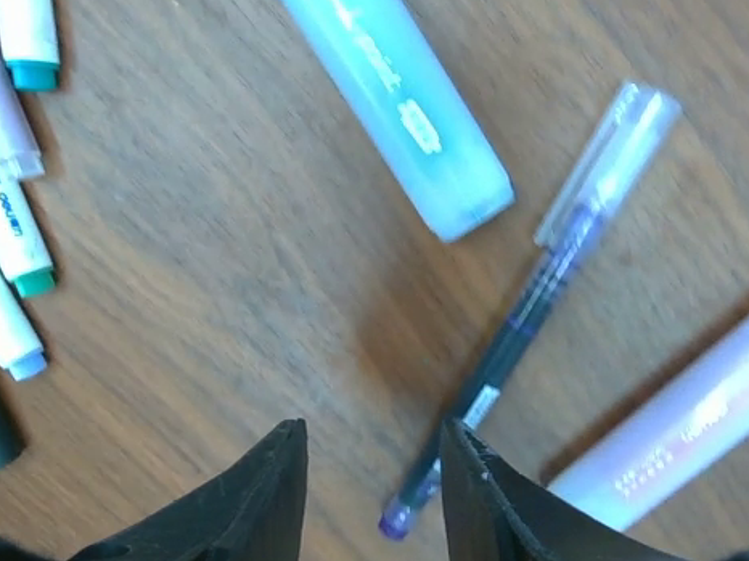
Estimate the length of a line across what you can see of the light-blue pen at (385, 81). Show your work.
Actual size ≈ 2.3 cm
Opposite edges: (350, 104), (432, 51)
Size in the image = √((432 - 350)² + (104 - 51)²) = 98 px
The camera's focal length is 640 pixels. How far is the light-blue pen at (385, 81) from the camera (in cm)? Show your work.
Distance from the camera = focal length × actual size / size in the image = 640 × 2.3 / 98 = 15.0 cm
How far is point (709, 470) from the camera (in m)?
0.184
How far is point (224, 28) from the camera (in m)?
0.162
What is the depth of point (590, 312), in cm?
17.4
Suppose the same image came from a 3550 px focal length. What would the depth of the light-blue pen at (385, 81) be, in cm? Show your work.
Distance from the camera = focal length × actual size / size in the image = 3550 × 2.3 / 98 = 83.3 cm
